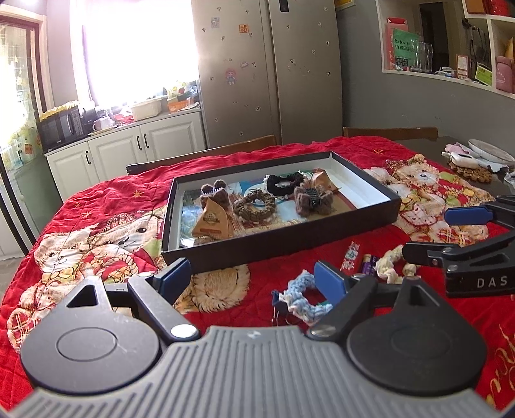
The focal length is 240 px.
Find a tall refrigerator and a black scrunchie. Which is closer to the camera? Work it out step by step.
Tall refrigerator: at (270, 70), depth ≈ 123.9 cm
Black scrunchie: at (295, 179), depth ≈ 39.1 cm
Comparison: 39.1 < 123.9
Closer: black scrunchie
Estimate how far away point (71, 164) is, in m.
1.467
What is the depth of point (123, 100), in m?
1.732
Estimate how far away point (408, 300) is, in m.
0.069
